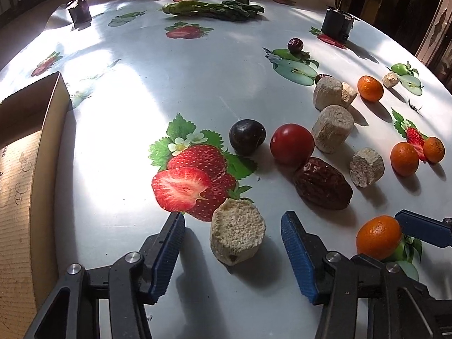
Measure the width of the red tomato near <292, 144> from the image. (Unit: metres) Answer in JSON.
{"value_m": 0.031}
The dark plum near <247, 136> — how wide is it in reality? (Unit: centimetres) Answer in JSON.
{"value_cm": 2.4}
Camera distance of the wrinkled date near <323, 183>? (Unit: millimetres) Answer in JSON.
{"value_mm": 125}
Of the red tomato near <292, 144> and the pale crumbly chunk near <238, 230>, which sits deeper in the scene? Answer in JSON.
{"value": "red tomato"}
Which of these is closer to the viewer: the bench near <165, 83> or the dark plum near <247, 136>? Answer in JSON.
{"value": "dark plum"}
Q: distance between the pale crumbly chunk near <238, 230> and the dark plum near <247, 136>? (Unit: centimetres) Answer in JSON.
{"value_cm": 6.7}
